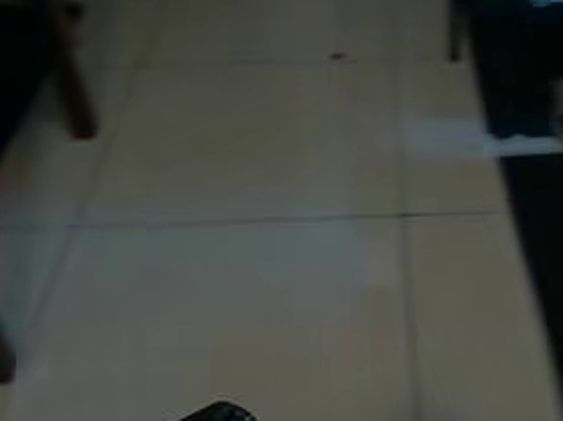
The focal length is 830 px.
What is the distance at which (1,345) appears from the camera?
1.14 m

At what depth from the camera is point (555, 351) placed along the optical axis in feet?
3.55

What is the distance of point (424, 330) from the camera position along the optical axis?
114.4 cm

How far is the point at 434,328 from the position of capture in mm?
1145
